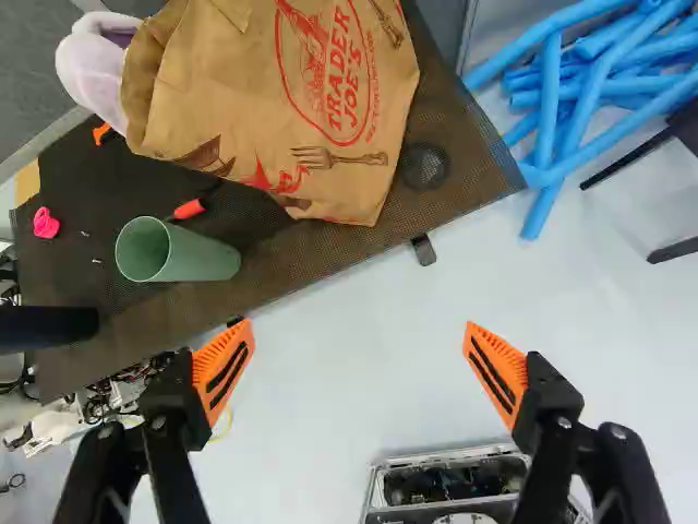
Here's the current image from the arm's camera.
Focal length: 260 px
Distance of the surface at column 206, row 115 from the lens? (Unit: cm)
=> 19.6
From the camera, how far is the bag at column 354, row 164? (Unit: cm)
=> 36.9
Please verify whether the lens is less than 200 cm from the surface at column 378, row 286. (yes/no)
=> Yes
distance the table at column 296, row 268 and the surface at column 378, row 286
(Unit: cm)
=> 63.7
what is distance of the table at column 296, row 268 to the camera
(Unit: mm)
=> 481
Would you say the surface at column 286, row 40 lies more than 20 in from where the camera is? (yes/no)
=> No
